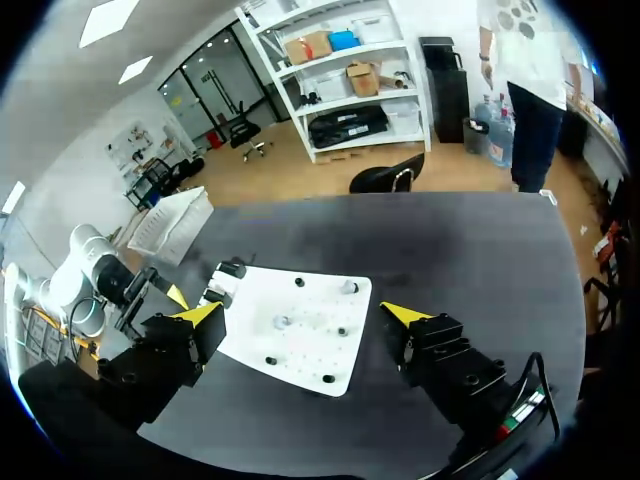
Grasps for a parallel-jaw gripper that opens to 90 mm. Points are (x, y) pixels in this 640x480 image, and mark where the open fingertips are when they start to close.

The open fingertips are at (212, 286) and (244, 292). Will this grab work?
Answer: No

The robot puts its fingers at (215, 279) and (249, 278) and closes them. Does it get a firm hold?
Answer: No

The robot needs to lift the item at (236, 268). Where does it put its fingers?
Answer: [[229, 280], [239, 261]]

